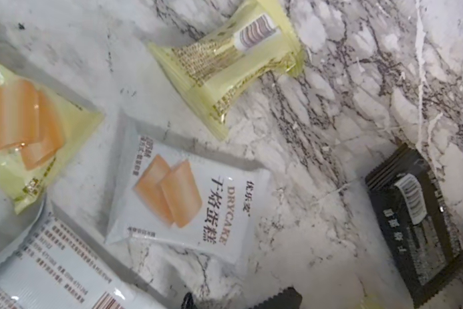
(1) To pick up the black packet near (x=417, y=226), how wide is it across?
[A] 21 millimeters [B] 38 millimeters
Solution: [B]
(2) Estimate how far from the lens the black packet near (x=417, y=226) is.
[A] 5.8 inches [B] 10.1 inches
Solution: [B]
